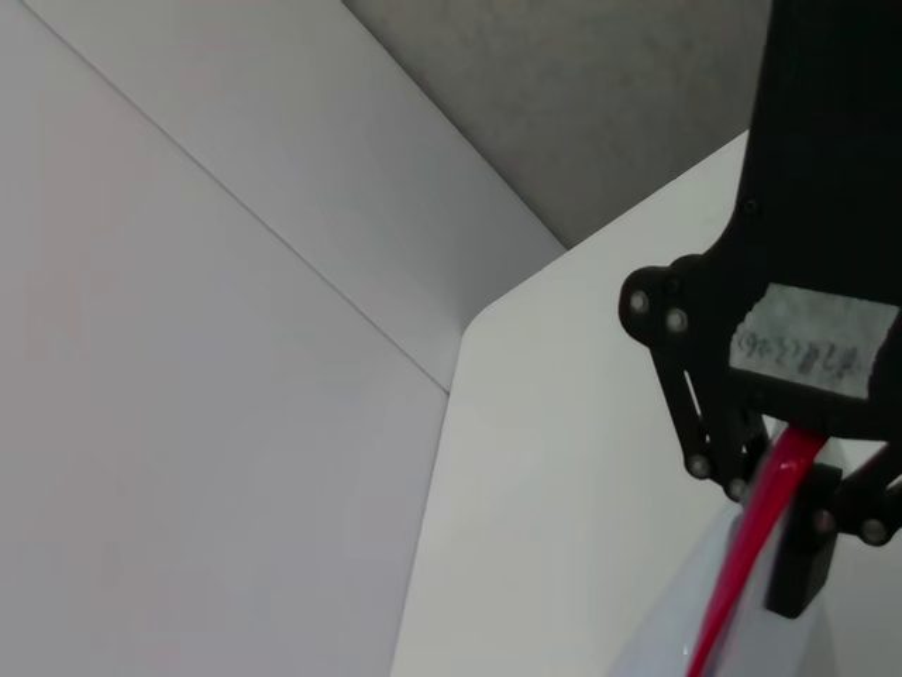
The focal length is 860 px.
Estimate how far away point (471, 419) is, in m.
0.55
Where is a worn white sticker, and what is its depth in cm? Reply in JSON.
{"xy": [806, 337], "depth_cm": 10.5}
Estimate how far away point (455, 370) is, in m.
0.63
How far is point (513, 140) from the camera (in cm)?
79.8
